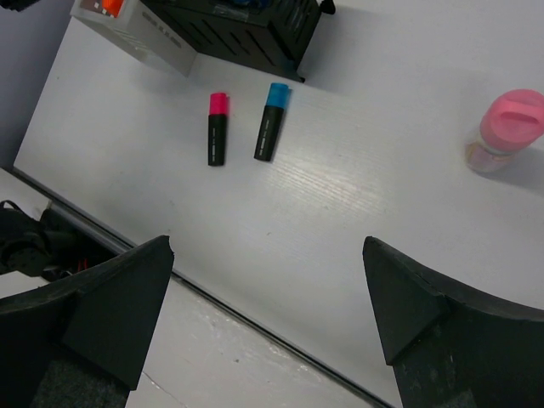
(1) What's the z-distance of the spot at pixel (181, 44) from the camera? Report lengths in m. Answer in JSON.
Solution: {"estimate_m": 0.480}
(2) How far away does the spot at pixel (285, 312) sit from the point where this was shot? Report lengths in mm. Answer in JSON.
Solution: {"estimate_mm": 420}
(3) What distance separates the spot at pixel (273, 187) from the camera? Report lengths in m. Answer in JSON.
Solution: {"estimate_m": 0.444}
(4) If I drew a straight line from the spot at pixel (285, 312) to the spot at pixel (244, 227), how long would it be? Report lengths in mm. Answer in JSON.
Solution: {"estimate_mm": 123}
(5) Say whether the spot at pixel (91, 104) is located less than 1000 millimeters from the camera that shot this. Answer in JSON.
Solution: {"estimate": true}
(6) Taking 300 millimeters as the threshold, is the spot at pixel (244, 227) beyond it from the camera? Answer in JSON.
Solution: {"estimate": true}
